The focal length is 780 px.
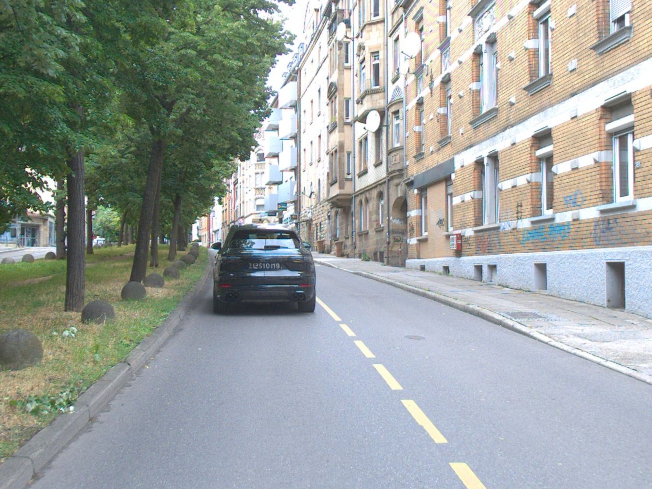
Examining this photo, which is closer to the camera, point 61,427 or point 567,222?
point 61,427

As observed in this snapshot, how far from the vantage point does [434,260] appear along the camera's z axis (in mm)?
28858

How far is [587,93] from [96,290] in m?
11.5

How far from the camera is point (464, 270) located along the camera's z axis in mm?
25386

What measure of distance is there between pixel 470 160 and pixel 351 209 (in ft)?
71.4

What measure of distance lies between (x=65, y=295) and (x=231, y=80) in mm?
5476

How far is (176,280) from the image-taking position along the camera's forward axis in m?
22.0

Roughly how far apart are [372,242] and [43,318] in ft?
96.0

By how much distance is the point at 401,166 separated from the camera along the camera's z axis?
34050 millimetres

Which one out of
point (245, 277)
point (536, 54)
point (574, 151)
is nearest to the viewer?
point (245, 277)

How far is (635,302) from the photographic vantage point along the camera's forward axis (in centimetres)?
1478

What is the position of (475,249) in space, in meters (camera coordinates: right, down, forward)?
(4.65, 0.13, 24.38)

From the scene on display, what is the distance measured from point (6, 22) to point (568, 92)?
12.5 meters

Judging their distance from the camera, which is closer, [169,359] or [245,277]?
[169,359]

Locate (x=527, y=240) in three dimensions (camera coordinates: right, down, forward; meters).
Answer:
(5.17, -0.10, 20.22)

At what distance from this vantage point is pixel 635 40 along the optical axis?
14850mm

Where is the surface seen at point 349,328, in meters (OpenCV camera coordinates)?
(0.38, 1.31, 12.71)

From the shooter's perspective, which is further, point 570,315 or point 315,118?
point 315,118

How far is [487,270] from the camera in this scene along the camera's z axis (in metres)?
23.0

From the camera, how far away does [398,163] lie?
3421 centimetres

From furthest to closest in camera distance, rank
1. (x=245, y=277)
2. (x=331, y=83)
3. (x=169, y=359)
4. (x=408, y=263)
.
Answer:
(x=331, y=83)
(x=408, y=263)
(x=245, y=277)
(x=169, y=359)

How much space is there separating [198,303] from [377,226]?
22943 mm

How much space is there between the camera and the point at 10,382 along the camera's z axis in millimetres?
7143
